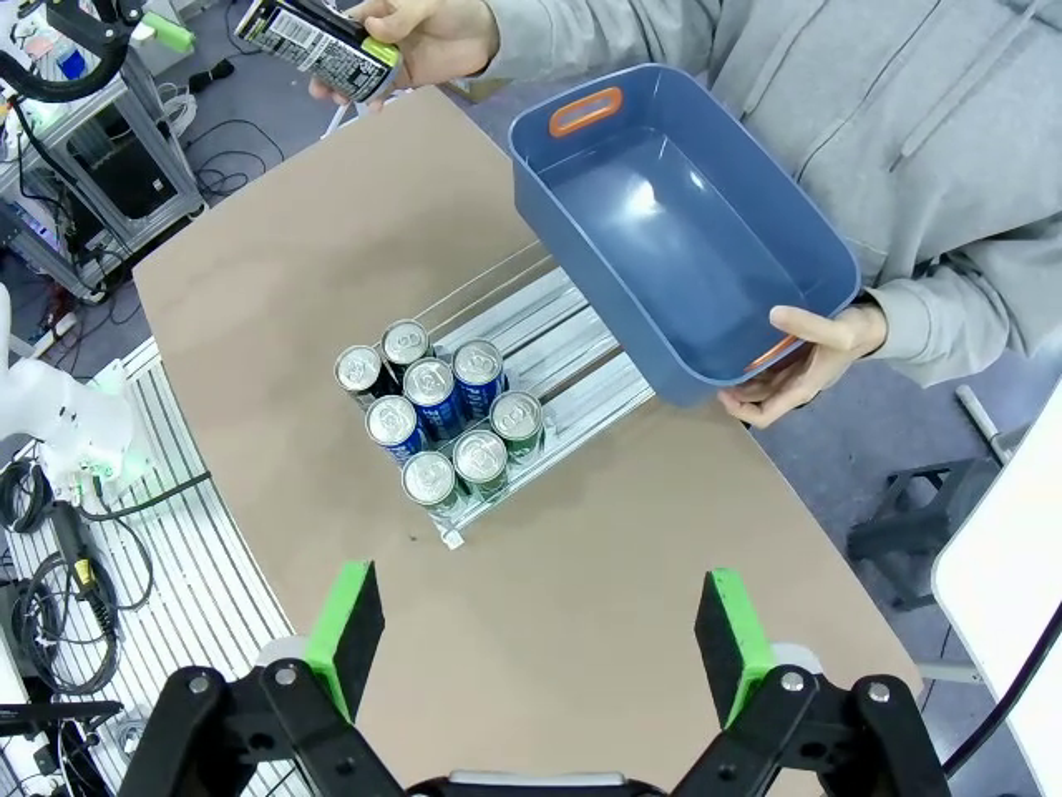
Do you know how wide the dark can at column 477, row 357 is in millimetres? Return JSON.
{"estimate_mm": 46}
Is the green can at column 518, row 422 small enough across to fit a 100 mm opening? Return JSON.
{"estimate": true}
How far is the green can at column 518, row 422 from me, looking through this camera in millimetres? Return JSON.
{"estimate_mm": 575}
